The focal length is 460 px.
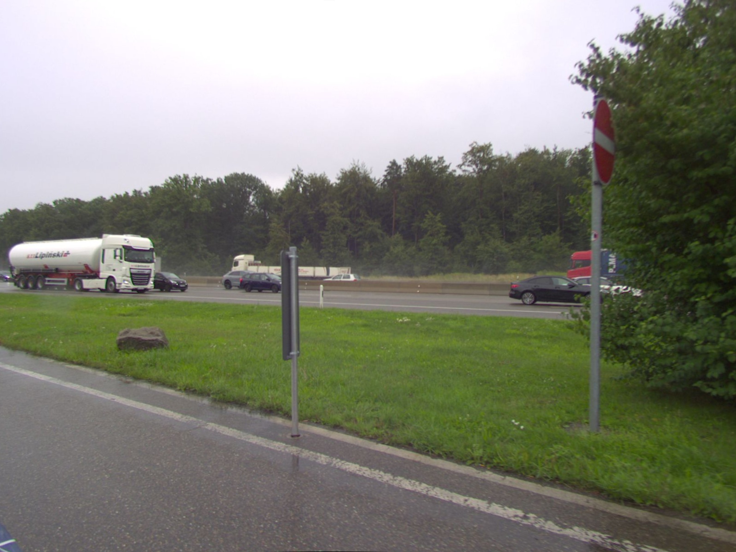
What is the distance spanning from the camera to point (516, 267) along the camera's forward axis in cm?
7417

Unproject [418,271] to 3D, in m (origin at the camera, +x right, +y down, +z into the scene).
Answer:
(8.52, -0.82, 78.46)

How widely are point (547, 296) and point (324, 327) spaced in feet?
41.9

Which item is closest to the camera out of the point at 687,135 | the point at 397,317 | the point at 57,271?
the point at 687,135

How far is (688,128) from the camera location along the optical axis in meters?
4.16

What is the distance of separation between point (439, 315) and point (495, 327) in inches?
104

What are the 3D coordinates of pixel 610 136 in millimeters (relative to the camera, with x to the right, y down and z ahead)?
(2176, -1226, 4322)

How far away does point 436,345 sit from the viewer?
33.1 feet

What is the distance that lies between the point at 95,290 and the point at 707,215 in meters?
33.7

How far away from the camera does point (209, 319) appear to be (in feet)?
56.3

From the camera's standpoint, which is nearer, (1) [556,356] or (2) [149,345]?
(2) [149,345]

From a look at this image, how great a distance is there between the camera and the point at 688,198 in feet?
16.0

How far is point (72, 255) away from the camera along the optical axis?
31388 mm

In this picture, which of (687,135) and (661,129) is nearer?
(687,135)

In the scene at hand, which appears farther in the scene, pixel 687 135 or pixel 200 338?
pixel 200 338

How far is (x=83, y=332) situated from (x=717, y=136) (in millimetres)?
12437

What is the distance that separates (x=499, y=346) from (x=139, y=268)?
28232 millimetres

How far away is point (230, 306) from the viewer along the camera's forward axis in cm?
1982

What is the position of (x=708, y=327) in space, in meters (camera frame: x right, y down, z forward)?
(3.21, 0.47, 4.62)

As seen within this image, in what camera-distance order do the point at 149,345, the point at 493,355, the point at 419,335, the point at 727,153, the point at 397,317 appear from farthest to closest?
the point at 397,317, the point at 419,335, the point at 493,355, the point at 149,345, the point at 727,153

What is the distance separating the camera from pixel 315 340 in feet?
33.7

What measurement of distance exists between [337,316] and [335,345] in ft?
23.0

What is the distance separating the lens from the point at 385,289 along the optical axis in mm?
37745
